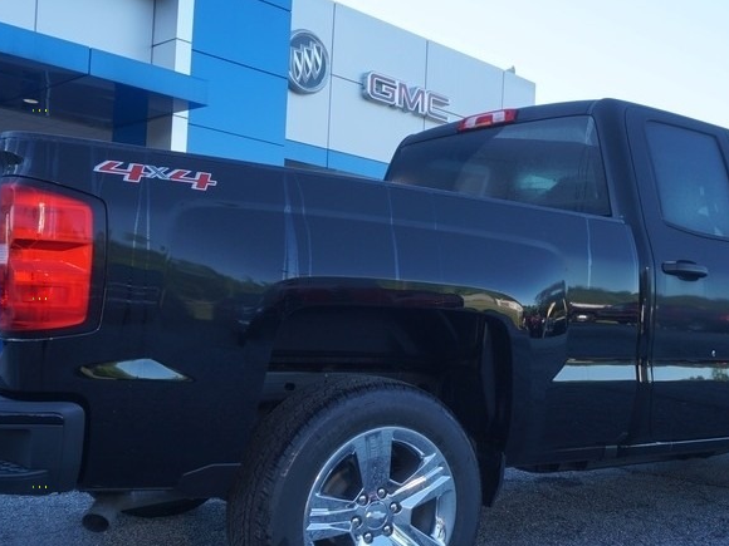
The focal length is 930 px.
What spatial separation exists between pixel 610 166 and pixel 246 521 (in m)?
2.07

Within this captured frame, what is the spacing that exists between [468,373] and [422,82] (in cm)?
1863

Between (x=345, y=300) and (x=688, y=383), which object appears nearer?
(x=345, y=300)

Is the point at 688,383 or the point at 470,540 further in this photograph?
the point at 688,383

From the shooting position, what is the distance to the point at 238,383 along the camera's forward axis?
2695 millimetres

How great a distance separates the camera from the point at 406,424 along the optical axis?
2857mm

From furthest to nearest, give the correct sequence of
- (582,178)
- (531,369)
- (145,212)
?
(582,178) → (531,369) → (145,212)

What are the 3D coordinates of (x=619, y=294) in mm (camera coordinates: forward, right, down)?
(3442, 960, 80)

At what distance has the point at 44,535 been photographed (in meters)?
3.99

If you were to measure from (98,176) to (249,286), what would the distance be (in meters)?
0.50

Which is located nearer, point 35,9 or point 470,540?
point 470,540

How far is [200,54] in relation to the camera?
14.5m

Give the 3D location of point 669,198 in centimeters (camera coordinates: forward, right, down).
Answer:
(384, 128, -31)

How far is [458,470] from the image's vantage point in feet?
9.67

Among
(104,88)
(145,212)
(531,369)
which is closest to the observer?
(145,212)

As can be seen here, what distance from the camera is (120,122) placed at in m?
15.2

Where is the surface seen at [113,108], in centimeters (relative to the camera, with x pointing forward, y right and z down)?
(1440, -374, -245)

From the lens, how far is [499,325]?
316cm

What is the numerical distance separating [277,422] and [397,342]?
688 millimetres

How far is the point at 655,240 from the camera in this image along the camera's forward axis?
3.63m

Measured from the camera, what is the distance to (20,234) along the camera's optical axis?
246 centimetres

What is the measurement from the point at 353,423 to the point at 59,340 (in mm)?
855

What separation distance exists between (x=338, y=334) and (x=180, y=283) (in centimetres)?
73
